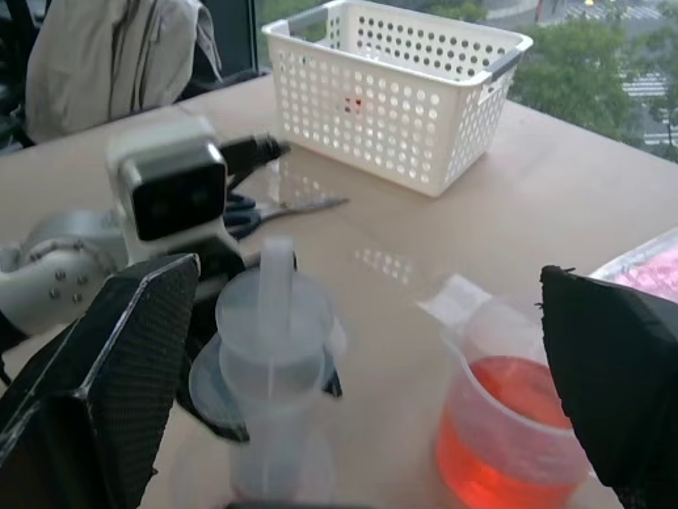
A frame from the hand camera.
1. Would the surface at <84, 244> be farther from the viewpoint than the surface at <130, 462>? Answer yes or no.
yes
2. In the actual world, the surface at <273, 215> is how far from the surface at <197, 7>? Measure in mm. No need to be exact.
about 845 mm
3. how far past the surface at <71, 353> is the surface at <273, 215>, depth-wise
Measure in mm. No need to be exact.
about 428 mm
